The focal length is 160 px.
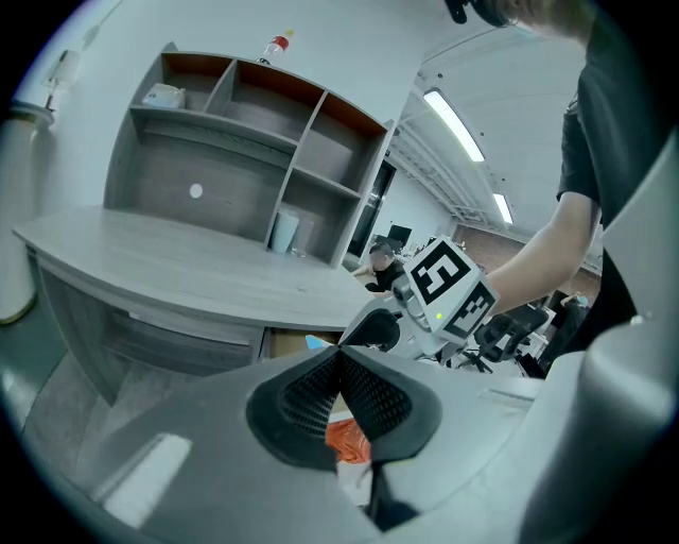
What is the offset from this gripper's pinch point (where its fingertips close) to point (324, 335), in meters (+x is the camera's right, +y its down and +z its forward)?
(-0.047, 0.109, 0.259)

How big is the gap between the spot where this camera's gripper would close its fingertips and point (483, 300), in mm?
123

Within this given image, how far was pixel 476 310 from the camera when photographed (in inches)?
4.65

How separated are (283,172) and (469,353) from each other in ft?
8.163

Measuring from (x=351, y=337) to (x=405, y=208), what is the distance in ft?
14.312

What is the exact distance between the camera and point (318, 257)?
0.672 meters

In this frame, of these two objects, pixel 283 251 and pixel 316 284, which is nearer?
pixel 316 284

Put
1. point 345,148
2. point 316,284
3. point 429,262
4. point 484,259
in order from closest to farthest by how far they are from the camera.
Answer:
point 429,262, point 316,284, point 345,148, point 484,259

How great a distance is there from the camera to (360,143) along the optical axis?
56.1 centimetres

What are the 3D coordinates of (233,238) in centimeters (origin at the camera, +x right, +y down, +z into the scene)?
(-35.6, -9.8, 47.6)

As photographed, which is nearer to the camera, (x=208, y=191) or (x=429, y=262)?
(x=429, y=262)

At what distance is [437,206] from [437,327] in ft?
17.385

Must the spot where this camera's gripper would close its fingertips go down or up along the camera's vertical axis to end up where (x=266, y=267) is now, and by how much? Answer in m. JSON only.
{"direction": "up", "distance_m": 0.055}

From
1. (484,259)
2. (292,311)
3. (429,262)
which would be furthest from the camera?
(484,259)

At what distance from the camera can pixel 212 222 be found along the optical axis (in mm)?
479

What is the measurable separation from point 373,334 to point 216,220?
2.033ft

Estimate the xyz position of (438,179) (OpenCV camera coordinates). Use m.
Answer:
(2.372, -2.140, 3.212)

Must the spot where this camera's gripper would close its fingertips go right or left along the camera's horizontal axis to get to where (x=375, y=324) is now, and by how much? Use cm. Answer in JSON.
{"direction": "right", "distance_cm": 4.1}

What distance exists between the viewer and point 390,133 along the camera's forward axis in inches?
19.04

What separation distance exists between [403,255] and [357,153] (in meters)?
2.702

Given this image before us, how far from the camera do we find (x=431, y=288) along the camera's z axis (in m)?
0.140

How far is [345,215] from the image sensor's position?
0.605 m

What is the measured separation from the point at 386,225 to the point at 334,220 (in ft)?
11.652

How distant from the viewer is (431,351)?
0.437 feet

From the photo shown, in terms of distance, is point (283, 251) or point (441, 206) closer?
point (283, 251)

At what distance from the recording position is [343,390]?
3.82 inches

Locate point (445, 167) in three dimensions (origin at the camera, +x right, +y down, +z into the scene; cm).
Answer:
(209.2, -200.6, 254.9)
